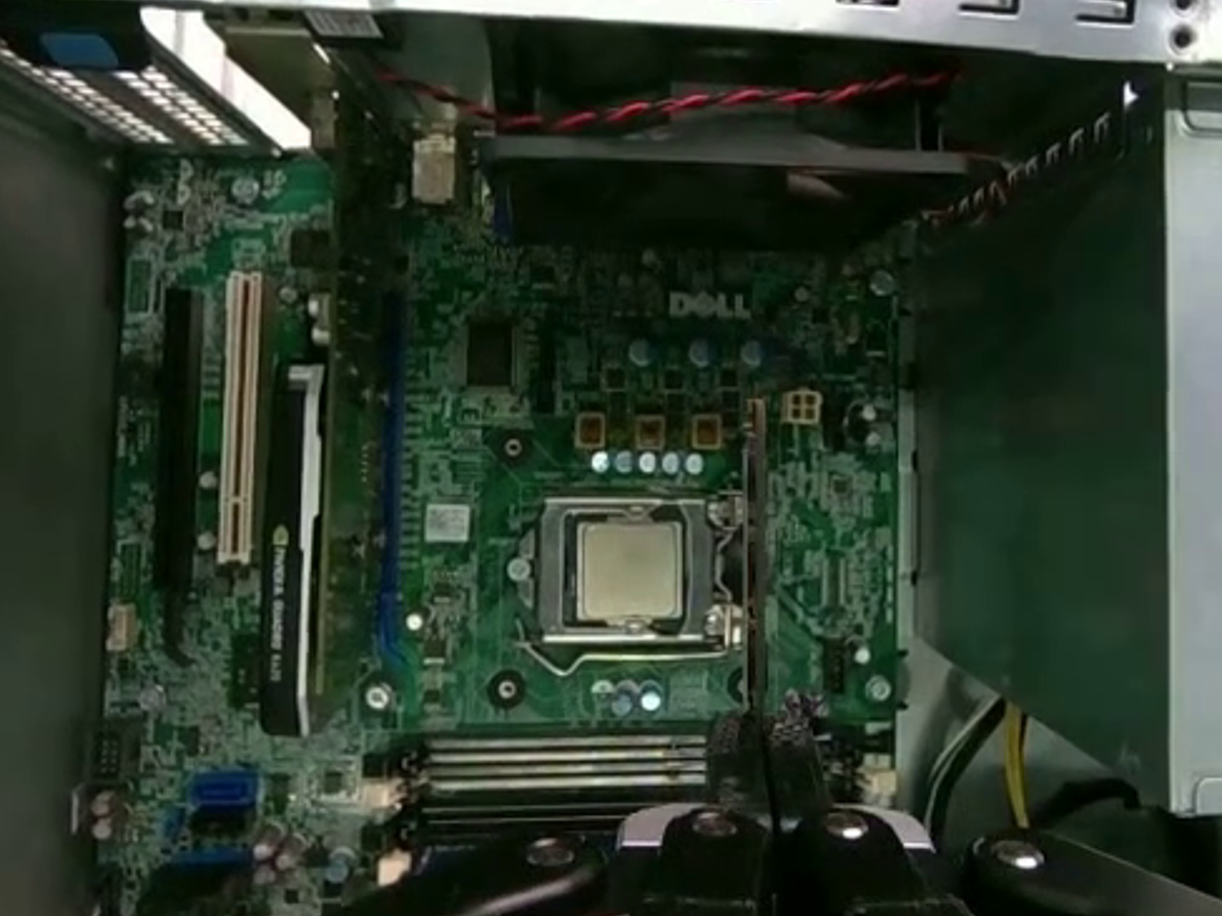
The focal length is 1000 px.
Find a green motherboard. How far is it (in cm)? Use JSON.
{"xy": [432, 463], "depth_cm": 31.0}
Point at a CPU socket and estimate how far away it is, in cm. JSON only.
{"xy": [621, 565], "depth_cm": 30.9}
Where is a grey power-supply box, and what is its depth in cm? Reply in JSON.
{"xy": [1213, 395], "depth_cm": 18.9}
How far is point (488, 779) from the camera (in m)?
0.304
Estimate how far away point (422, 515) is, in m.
0.309
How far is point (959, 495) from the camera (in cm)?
29.5
